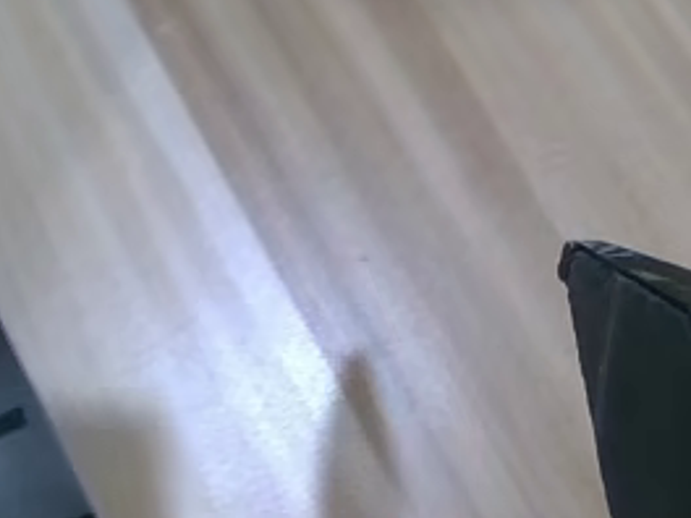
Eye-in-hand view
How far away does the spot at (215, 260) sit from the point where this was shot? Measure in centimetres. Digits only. 21
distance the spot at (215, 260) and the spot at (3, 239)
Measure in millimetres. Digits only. 43
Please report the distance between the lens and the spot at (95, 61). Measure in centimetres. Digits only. 21
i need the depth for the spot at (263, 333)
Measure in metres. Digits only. 0.21
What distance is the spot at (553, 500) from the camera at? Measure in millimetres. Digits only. 211
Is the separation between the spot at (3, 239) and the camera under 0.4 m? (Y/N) Y
